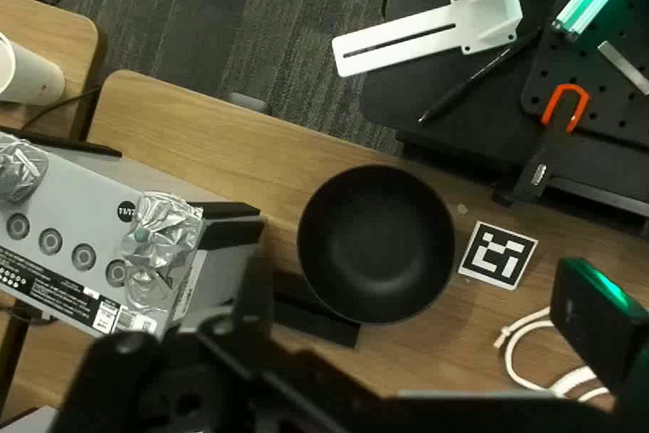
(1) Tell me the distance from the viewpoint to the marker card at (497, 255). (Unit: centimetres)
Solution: roughly 57.7 centimetres
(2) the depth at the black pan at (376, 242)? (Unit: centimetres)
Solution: roughly 61.3 centimetres
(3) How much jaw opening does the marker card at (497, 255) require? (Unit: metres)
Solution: roughly 0.066 metres
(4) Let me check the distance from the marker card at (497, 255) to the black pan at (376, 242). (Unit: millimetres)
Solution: roughly 134 millimetres
